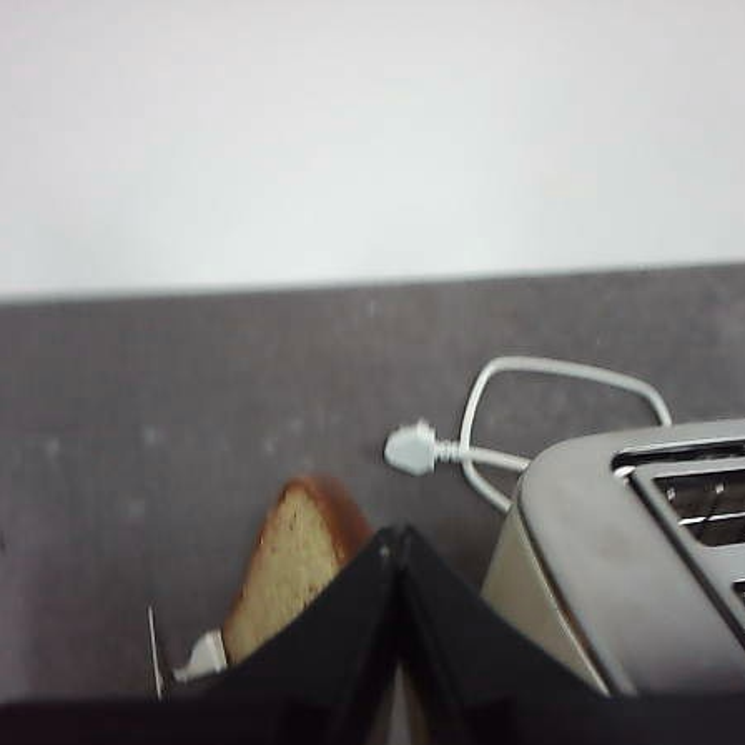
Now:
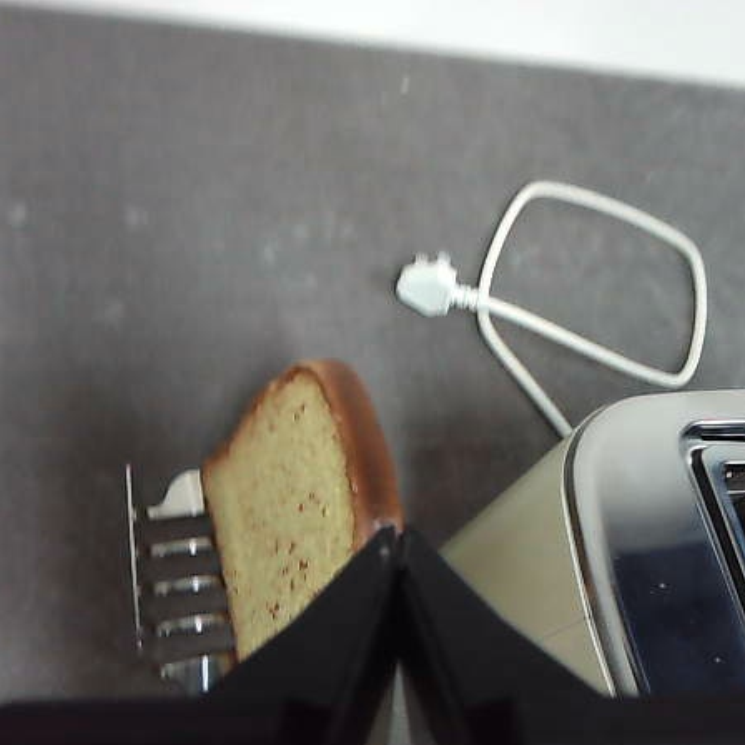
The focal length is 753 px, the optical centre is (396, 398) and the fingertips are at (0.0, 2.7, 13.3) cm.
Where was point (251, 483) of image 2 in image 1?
[263, 611]
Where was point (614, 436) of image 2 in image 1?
[555, 469]
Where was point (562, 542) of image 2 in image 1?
[530, 571]
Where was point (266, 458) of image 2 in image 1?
[272, 579]
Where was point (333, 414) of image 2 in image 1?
[317, 505]
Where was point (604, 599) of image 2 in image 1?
[579, 611]
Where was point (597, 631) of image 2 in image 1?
[581, 643]
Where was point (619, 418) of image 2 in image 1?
[556, 456]
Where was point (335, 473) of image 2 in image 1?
[325, 555]
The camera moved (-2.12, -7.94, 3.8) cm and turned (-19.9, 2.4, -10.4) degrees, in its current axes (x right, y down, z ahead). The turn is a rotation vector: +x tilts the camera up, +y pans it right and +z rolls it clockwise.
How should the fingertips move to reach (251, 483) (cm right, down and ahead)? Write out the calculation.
Match in image 1: (263, 611)
Lens distortion: small
Without the rotation = (263, 611) rotated by (19.9, -2.4, 10.4) degrees = (223, 316)
Parallax in y = 316 - 483 = -167 px
Pixels from centre = 316 - 398 = -82 px
Depth = (focal length * move down - pixels from centre * move ahead) / parallax = (753 * (-7.94) - (-82) * 3.8) / (-167) = (-5978.82 - (-311.6)) / (-167) = -5667.22 / (-167) = 33.9 cm
Right of the camera = (x - centre x) * depth / focal length = (251 - 396) * 33.9 / 753 = -6.5 cm
Down from the camera = (y - centre y) * depth / focal length = (483 - 398) * 33.9 / 753 = 3.8 cm
From the fingertips = (right, down, depth) - fingertips = (-6.5, 3.8, 33.9) - (0.0, 2.7, 13.3) = (-6.5, 1.1, 20.6) cm
Between the fingers? no
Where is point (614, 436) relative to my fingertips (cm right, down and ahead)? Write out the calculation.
Match in image 1: (555, 469)
Lens distortion: small
Without the rotation = (555, 469) rotated by (19.9, -2.4, 10.4) degrees = (534, 231)
Parallax in y = 231 - 436 = -205 px
Pixels from centre = 231 - 398 = -167 px
Depth = (focal length * move down - pixels from centre * move ahead) / parallax = (753 * (-7.94) - (-167) * 3.8) / (-205) = (-5978.82 - (-634.6)) / (-205) = -5344.22 / (-205) = 26.1 cm
Right of the camera = (x - centre x) * depth / focal length = (614 - 396) * 26.1 / 753 = 7.6 cm
Down from the camera = (y - centre y) * depth / focal length = (436 - 398) * 26.1 / 753 = 1.3 cm
From the fingertips = (right, down, depth) - fingertips = (7.6, 1.3, 26.1) - (0.0, 2.7, 13.3) = (7.6, -1.4, 12.8) cm
Between the fingers? no
